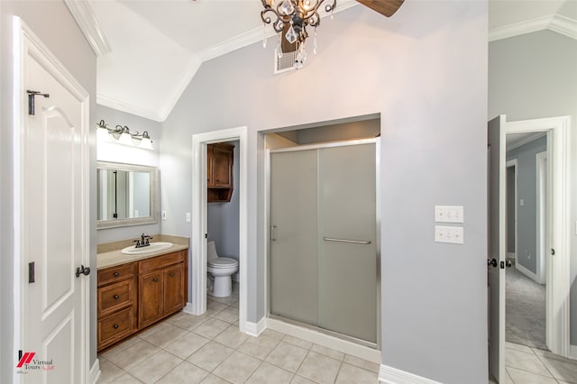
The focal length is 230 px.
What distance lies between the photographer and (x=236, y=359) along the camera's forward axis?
204 cm

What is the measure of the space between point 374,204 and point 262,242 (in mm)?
1235

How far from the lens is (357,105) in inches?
76.0

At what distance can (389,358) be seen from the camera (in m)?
1.81

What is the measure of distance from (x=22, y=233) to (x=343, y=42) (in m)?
2.41

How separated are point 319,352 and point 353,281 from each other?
0.73 metres

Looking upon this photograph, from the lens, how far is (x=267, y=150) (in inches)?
101

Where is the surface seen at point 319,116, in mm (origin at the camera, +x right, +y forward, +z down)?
(283, 2086, -685)

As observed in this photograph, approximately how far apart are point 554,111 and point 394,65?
152 cm

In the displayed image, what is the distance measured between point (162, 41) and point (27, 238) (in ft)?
7.65

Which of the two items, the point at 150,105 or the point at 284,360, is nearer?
the point at 284,360

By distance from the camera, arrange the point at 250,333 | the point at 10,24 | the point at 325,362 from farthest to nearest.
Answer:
the point at 250,333
the point at 325,362
the point at 10,24

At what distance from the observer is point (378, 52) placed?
6.08 feet

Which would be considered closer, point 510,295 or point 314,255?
point 314,255

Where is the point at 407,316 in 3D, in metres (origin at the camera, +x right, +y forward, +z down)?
(0.91, 1.75, 0.96)

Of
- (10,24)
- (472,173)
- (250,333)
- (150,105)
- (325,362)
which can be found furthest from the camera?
(150,105)

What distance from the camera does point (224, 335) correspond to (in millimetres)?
2385

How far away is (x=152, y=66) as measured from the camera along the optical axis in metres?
2.62

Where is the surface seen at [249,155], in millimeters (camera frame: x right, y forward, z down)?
(-419, 2445, -390)

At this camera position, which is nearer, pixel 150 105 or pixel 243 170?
pixel 243 170

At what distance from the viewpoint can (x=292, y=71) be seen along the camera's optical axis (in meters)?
2.21

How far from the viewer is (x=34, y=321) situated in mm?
1066

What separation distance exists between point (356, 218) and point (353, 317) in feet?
3.06
